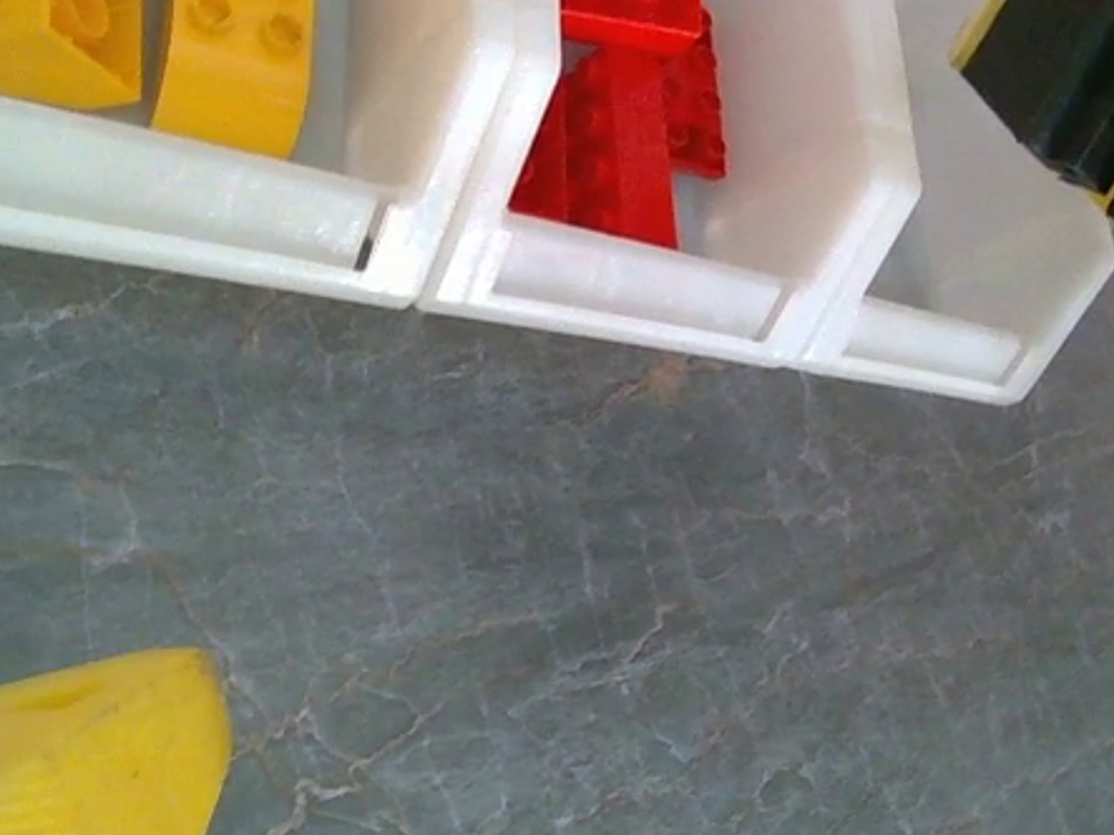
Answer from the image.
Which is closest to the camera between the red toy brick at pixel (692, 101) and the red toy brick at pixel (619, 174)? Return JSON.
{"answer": "red toy brick at pixel (619, 174)"}
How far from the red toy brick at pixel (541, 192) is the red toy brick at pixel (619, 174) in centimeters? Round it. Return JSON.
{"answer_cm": 2}
